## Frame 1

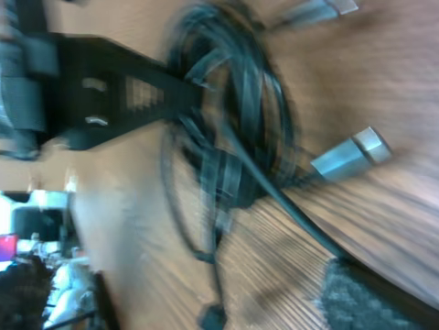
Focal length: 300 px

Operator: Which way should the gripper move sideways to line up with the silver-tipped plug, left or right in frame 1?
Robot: right
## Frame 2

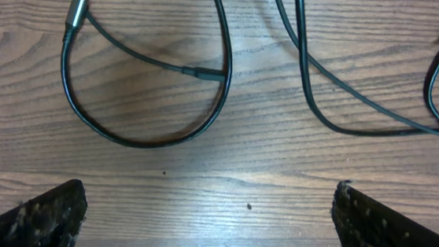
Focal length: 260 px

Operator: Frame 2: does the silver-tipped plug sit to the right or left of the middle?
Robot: left
